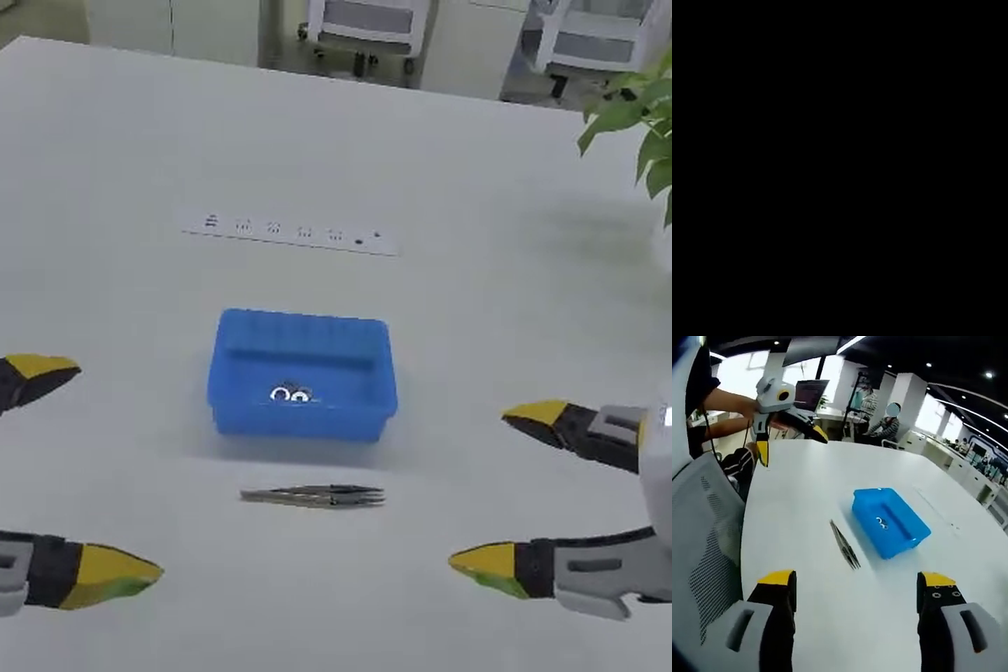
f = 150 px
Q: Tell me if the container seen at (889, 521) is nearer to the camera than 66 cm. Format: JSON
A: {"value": true}
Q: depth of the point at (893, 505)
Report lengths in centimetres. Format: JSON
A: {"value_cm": 37.3}
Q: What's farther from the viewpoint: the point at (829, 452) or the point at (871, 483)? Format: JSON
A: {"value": "point at (829, 452)"}
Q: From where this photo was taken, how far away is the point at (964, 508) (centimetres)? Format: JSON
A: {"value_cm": 51.9}
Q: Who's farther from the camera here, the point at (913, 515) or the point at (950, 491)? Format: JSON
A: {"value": "point at (950, 491)"}
